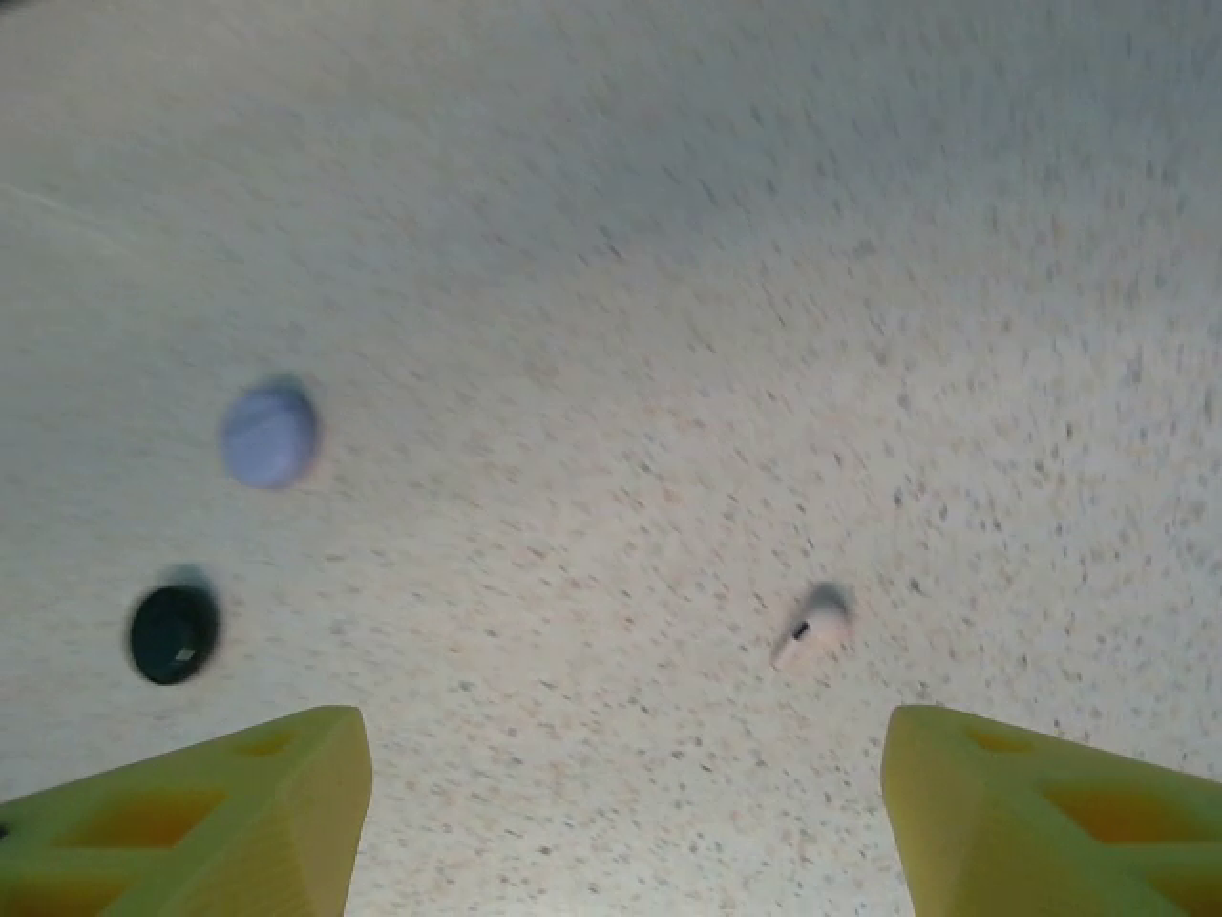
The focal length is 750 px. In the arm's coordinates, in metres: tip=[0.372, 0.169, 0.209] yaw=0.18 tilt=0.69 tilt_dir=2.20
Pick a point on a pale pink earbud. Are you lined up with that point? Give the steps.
Pale pink earbud: at (816, 623)
Spot straight below the gripper: (798, 634)
Gap right in the image ≈ 0.007 m
Gap up in the image ≈ 0.004 m
Image right, in the arm's axes = (cos(yaw), sin(yaw)) = (cos(0.18), sin(0.18)) = (0.984, 0.179)
Image up, in the arm's axes = (-sin(yaw), cos(yaw)) = (-0.179, 0.984)
Move = gap right × image right + gap up × image up = 0.007 × (0.984, 0.179) + 0.004 × (-0.179, 0.984) = (0.006, 0.005) m
New position = tip + move = (0.372, 0.169) + (0.006, 0.005) = (0.378, 0.174) m
Distance to move = √(0.006² + 0.005²) = 0.008 m
Lined up (within 0.02 m)? 0.008 < 0.02, so yes
